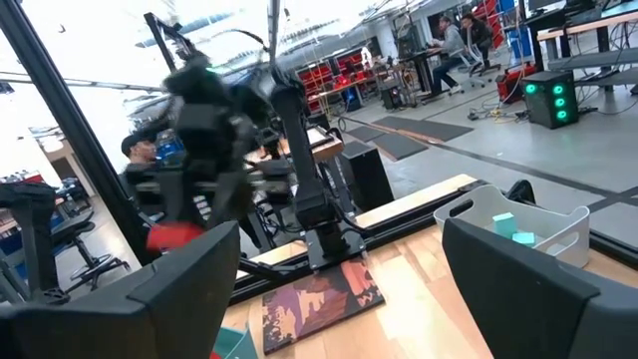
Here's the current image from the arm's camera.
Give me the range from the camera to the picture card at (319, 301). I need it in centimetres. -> about 58.6 centimetres
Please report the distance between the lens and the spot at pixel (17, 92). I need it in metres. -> about 3.785 metres
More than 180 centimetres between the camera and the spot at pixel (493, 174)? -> yes
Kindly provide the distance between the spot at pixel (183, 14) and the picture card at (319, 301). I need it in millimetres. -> about 4765 millimetres
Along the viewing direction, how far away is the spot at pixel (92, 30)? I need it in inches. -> about 147.8 inches
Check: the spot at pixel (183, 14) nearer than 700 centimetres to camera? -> yes
